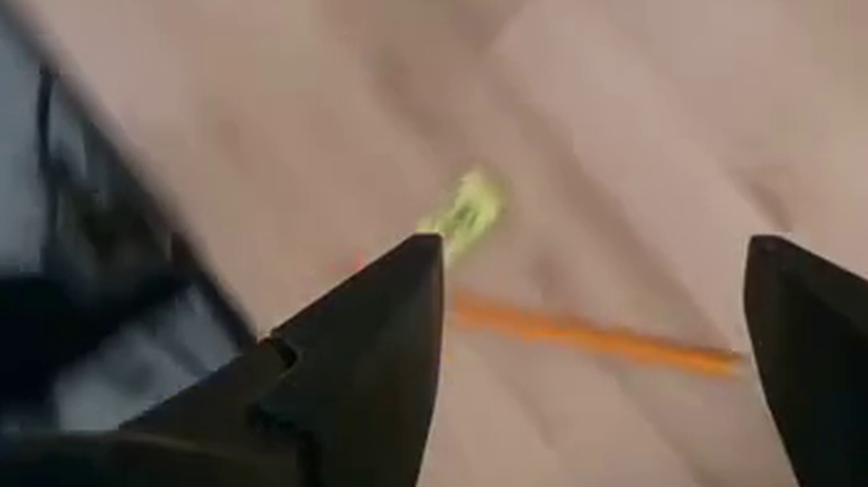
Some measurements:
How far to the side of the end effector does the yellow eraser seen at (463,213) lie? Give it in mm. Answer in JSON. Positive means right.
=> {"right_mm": -38}
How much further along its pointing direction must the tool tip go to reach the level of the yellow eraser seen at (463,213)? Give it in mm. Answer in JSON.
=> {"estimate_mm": 205}
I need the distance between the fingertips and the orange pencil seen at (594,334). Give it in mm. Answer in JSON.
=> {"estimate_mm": 219}
